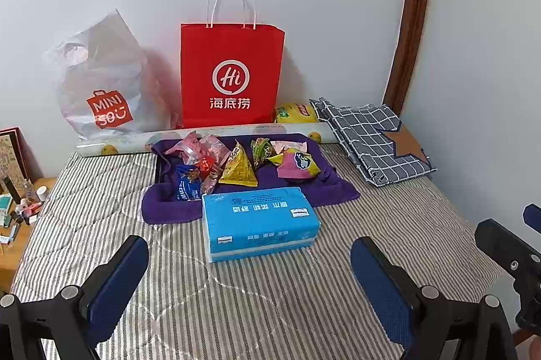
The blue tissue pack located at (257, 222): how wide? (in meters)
I'd say 0.094m.

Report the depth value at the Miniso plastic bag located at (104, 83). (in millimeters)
449mm.

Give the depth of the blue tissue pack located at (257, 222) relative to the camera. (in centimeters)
Roughly 33.3cm.

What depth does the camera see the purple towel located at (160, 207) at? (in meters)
The depth is 0.375m.

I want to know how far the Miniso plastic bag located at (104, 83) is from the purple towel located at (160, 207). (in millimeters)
About 294mm apart.

